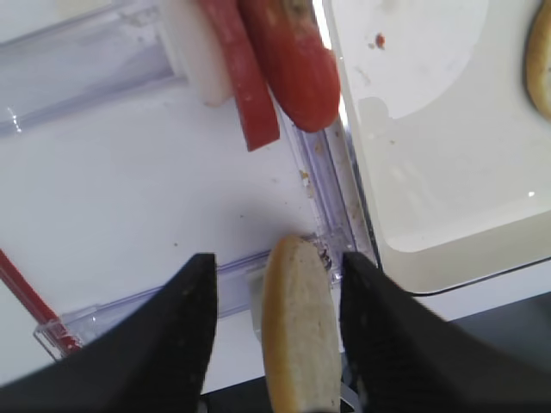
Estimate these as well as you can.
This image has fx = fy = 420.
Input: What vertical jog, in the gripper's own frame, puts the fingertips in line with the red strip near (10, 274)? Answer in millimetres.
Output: down: 53 mm
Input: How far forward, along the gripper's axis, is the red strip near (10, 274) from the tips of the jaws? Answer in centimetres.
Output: 8.7 cm
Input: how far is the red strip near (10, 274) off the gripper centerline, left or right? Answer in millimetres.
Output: left: 138 mm
